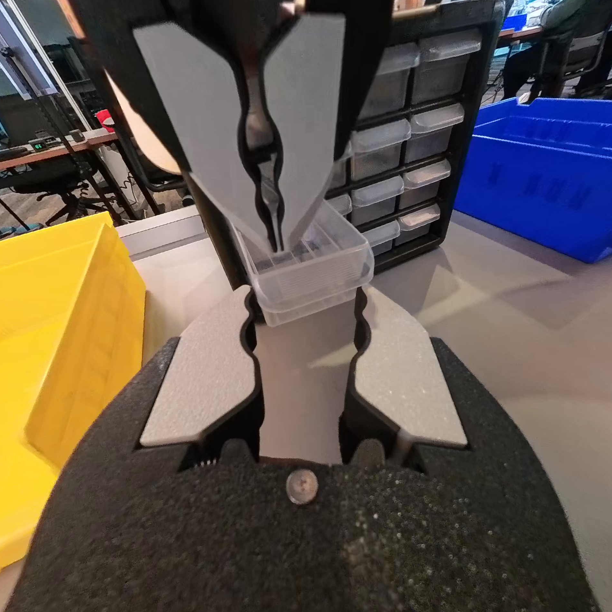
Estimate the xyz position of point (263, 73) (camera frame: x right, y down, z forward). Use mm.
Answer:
(-14, -76, 84)

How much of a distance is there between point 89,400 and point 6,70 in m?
1.954

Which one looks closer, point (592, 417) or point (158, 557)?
point (158, 557)

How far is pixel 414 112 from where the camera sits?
8.75 inches

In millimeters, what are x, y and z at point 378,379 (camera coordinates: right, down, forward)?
(21, 21, 75)

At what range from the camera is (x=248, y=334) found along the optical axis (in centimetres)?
9.9

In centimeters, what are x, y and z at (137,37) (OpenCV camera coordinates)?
(-4.9, -7.9, 7.6)

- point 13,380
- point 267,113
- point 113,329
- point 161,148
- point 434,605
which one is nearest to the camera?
point 434,605

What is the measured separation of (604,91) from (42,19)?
7193mm

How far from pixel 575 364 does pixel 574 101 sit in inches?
16.58

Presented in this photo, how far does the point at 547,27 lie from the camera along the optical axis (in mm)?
2255

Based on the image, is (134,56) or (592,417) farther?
(592,417)

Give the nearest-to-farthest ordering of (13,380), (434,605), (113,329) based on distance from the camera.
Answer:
(434,605) < (113,329) < (13,380)

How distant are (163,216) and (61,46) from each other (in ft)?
19.754

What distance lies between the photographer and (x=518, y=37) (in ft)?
7.537

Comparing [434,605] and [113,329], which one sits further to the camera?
[113,329]

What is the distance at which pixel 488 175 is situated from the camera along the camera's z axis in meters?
0.329

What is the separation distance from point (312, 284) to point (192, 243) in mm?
402

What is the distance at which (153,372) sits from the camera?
77 millimetres

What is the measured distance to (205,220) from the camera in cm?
19.6

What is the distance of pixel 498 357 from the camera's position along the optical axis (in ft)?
0.714

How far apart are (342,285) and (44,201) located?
15.055 ft

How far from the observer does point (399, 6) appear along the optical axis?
7.998 ft
